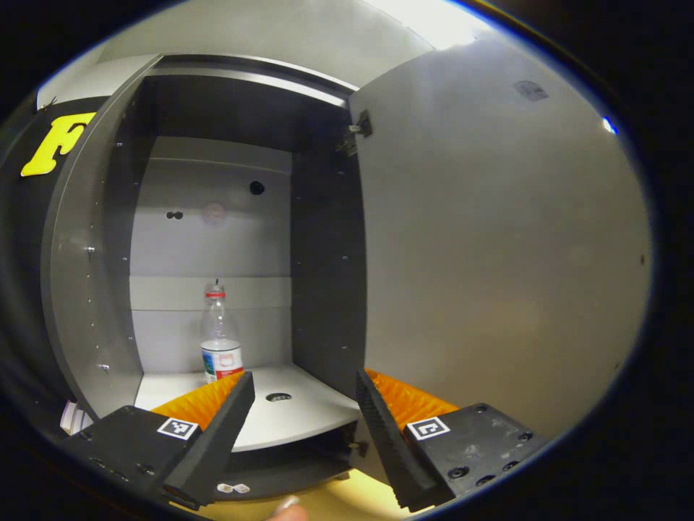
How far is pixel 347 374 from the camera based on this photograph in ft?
1.12

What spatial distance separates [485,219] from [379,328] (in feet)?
0.63

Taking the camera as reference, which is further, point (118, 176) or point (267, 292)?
point (267, 292)

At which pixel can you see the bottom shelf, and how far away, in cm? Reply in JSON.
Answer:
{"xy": [306, 412], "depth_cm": 29.1}

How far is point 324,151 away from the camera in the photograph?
15.95 inches

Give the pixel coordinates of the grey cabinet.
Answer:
[96,239]

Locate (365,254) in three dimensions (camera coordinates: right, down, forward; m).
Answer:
(0.026, -0.010, 0.316)

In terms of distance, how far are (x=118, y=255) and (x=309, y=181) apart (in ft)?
1.33

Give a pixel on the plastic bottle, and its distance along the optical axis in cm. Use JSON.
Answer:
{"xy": [220, 336], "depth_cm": 27.9}

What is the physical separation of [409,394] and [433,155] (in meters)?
0.25

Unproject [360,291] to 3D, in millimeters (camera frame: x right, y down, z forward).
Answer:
(20, 50, 324)

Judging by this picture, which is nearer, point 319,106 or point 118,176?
point 118,176

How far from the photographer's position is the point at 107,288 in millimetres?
184

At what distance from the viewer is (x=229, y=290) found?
0.44 m

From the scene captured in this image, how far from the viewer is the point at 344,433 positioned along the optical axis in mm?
312

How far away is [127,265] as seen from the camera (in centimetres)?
28.9

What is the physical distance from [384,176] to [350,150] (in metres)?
0.10

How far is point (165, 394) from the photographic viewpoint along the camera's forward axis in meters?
0.25

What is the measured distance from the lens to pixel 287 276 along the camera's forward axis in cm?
52.7

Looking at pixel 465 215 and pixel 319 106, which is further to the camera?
pixel 319 106
